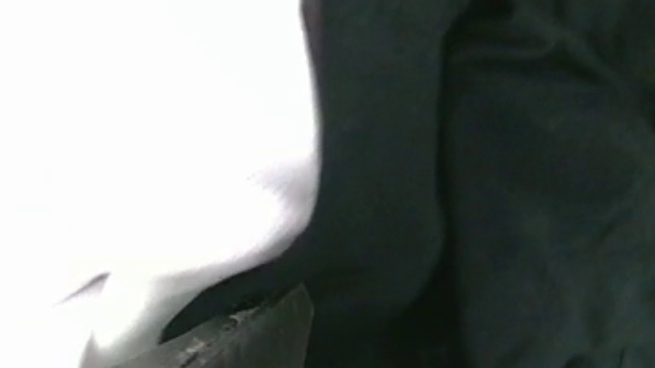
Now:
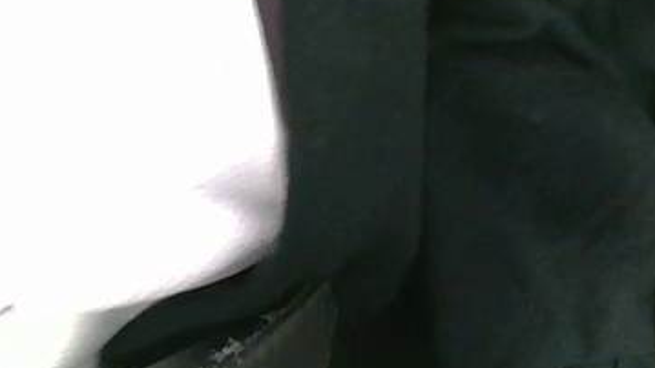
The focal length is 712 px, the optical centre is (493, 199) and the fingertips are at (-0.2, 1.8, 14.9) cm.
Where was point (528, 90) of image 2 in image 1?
[543, 102]
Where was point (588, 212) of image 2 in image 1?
[598, 213]
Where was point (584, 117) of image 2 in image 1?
[594, 127]
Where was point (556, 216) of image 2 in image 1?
[569, 216]
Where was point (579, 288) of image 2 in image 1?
[589, 283]
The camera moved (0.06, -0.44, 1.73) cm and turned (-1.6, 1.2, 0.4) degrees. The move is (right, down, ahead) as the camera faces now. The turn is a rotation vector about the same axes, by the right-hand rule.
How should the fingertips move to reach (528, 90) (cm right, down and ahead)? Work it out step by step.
In image 1: (543, 102)
Lens distortion: small
Corrected for the turn = (543, 102) rotated by (1.6, -1.2, -0.4) degrees = (527, 82)
Shift in y = 82 - 90 = -8 px, too small to triangulate
Estimated depth ≈ 15.0 cm
Right of the camera = (x - centre x) × depth / focal length = (528 - 493) × 15.0 / 712 = 0.7 cm
Down from the camera = (y - centre y) × depth / focal length = (90 - 199) × 15.0 / 712 = -2.3 cm
From the fingertips = (right, down, depth) - fingertips = (0.7, -2.3, 15.0) - (-0.2, 1.8, 14.9) = (0.9, -4.1, 0.1) cm
Between the fingers? no
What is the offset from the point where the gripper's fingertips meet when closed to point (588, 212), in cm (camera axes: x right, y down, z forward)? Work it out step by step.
In image 1: (598, 213)
Lens distortion: small
Corrected for the turn = (598, 213) rotated by (1.6, -1.2, -0.4) degrees = (583, 192)
Shift in y = 192 - 212 = -20 px
Pixels from centre = 192 - 199 = -7 px
Depth = (focal length × move down - pixels from centre × move ahead) / shift = (712 × (-0.44) - (-7) × 1.73) / (-20) = (-313.28 - (-12.11)) / (-20) = -301.17 / (-20) = 15.1 cm
Right of the camera = (x - centre x) × depth / focal length = (588 - 493) × 15.1 / 712 = 2.0 cm
Down from the camera = (y - centre y) × depth / focal length = (212 - 199) × 15.1 / 712 = 0.3 cm
From the fingertips = (right, down, depth) - fingertips = (2.0, 0.3, 15.1) - (-0.2, 1.8, 14.9) = (2.2, -1.5, 0.2) cm
Between the fingers? maybe
